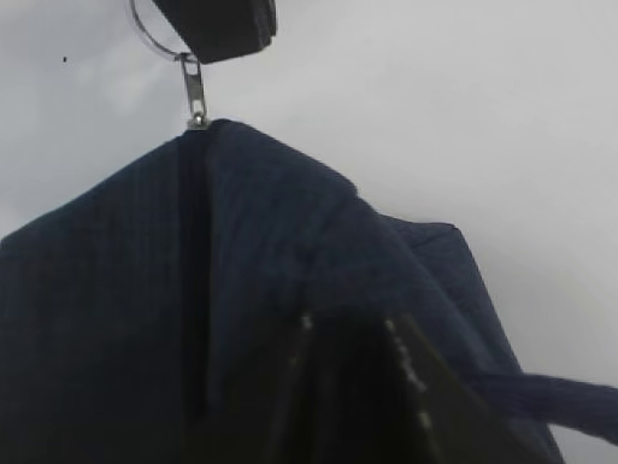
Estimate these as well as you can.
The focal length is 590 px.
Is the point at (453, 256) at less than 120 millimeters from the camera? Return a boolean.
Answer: False
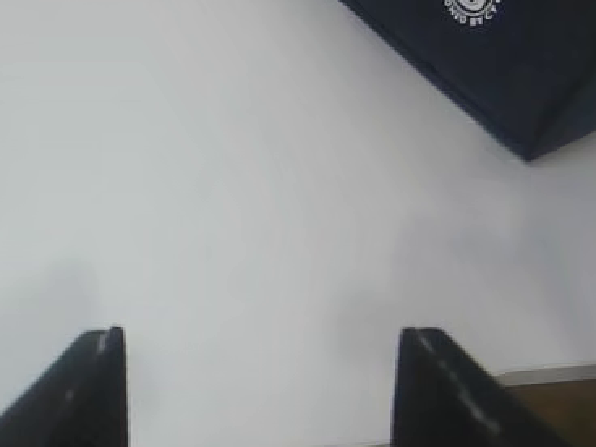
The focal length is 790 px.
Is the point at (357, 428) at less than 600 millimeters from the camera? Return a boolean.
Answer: True
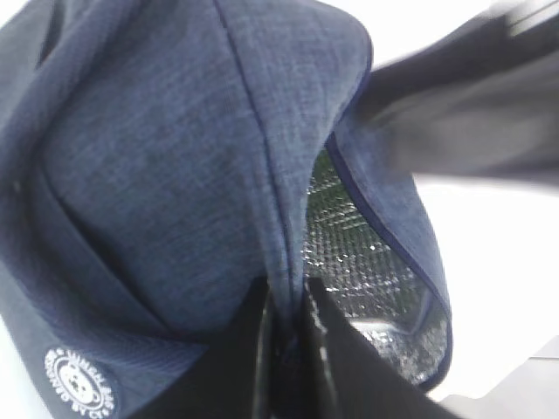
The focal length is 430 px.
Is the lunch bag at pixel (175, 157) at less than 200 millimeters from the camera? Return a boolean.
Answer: True
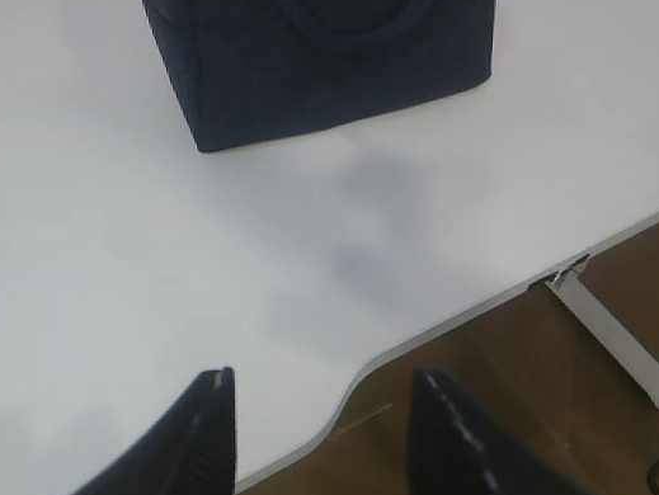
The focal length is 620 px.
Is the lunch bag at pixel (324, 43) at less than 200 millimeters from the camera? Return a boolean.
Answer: False
